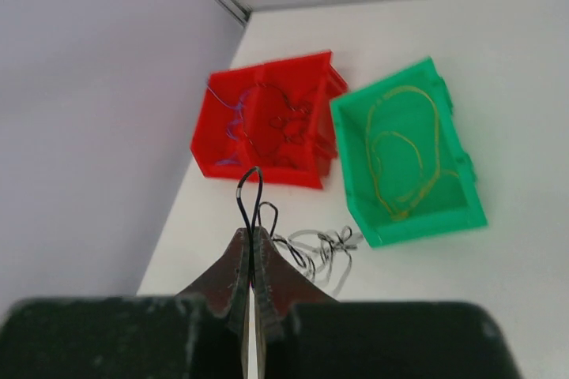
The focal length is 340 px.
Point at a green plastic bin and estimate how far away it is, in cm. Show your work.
Position in the image: (409, 178)
Endpoints: (383, 80), (423, 236)
Size in pixels = √((423 − 383)² + (236 − 80)²) = 161 px
True size ≈ 17.9 cm
Distance from the camera = focal length × true size ÷ size in pixels = 340 × 17.9 ÷ 161 = 37.8 cm
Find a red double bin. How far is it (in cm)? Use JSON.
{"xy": [263, 128], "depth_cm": 52.3}
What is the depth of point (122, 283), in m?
0.722
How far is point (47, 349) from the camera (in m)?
0.030
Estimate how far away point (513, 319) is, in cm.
31.7
